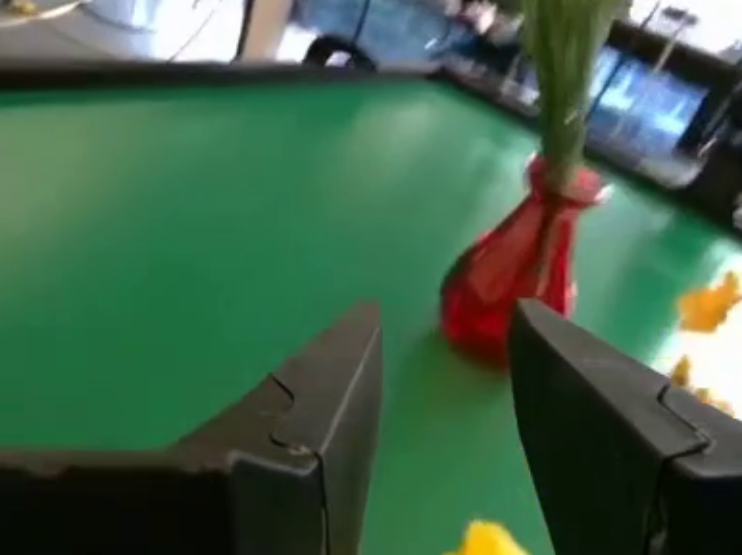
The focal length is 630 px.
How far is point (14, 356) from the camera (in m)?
0.23
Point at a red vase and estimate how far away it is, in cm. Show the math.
Location: (519, 267)
Edge pixels: (464, 354), (596, 173)
Apparent size = √((596 - 464)² + (354 - 173)²) = 224 px
True size ≈ 11.5 cm
Distance from the camera = focal length × true size / apparent size = 630 × 11.5 / 224 = 32.3 cm
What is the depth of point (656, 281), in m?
0.50
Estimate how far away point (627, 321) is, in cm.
42.3
